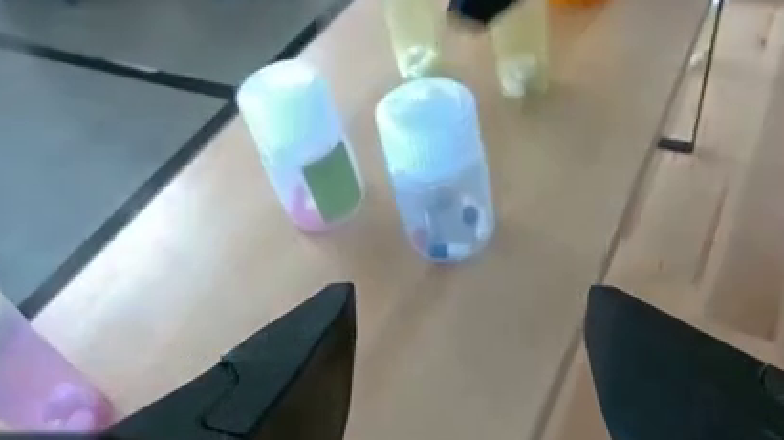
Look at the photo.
If I'm facing the camera, should I look to my right or left of the yellowish bottle at pixel (522, 23) to find the white-capped bottle at pixel (289, 110)? right
Which side of the yellowish bottle at pixel (522, 23) would you tap to send it away from the middle of the picture, left or right? left
